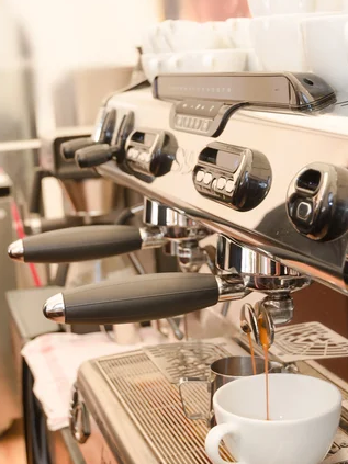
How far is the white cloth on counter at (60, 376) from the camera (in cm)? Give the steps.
Opposite edges: (25, 344), (146, 344)
True span ≈ 21.9 cm
Span in the image = 146 - 25 = 121 px
Focal length ≈ 780 px
Depth = focal length × true span / span in the image = 780 × 21.9 / 121 = 141.2 cm
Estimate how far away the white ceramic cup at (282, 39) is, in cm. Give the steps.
Opposite edges: (278, 15), (278, 72)
True span ≈ 5.3 cm
Span in the image = 72 - 15 = 57 px
Depth = focal length × true span / span in the image = 780 × 5.3 / 57 = 72.5 cm
